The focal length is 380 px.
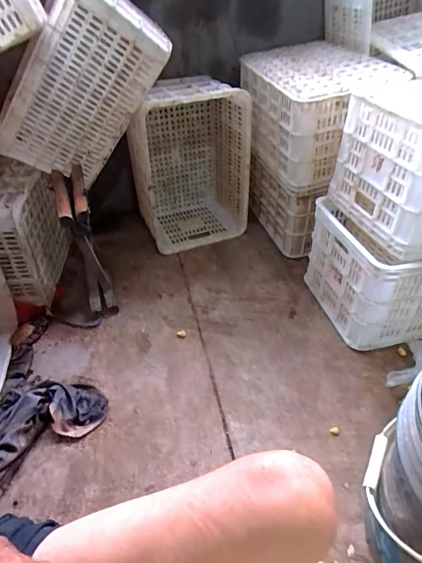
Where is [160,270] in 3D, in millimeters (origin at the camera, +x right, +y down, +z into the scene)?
(-181, -39, 1346)

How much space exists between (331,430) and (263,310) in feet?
1.343

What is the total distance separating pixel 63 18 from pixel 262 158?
0.705 metres

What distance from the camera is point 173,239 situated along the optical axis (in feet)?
4.807

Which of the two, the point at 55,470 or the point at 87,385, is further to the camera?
the point at 87,385

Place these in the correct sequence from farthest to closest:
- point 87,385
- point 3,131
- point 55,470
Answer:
point 3,131
point 87,385
point 55,470

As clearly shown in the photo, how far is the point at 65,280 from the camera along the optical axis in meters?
1.300

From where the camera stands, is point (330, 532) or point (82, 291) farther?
point (82, 291)

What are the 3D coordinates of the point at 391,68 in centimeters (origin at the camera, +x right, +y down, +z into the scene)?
(51.9, -61.3, 108.7)

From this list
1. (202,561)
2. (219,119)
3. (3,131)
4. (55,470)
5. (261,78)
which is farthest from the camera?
(219,119)

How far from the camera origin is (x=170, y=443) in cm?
83.0

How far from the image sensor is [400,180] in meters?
0.810

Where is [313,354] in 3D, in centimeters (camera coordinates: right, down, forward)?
(27.4, 19.5, 101.0)

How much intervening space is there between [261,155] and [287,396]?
32.77 inches

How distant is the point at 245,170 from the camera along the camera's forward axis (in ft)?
4.543

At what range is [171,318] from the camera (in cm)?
114.6

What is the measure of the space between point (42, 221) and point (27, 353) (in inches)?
16.01

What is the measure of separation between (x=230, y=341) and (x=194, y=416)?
269 mm

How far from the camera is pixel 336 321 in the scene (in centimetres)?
107.4

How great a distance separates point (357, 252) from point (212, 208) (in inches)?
31.56

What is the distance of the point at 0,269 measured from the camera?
3.475 feet

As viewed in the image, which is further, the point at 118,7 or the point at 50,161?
the point at 50,161

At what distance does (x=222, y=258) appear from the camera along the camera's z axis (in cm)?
135.3
